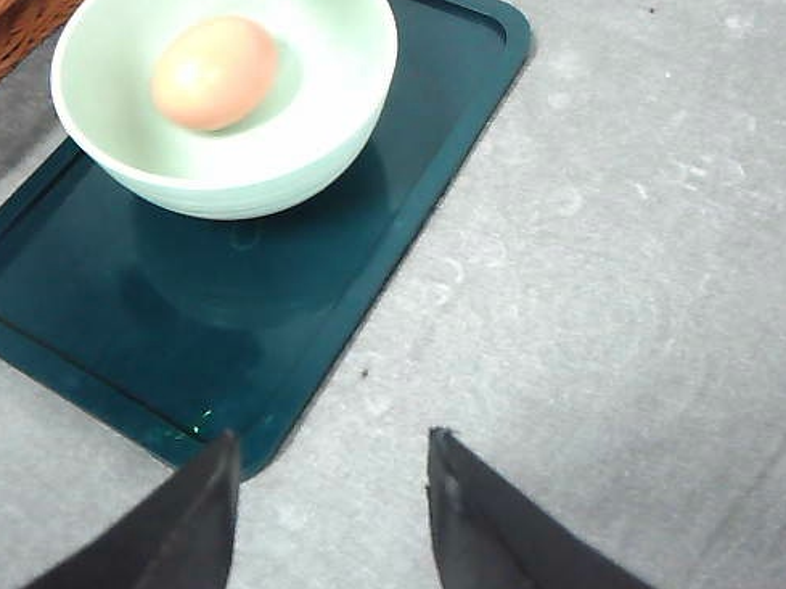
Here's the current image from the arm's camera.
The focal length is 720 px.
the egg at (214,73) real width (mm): 56
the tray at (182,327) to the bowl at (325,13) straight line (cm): 15
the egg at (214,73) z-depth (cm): 30
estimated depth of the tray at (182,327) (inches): 11
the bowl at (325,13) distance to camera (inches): 12
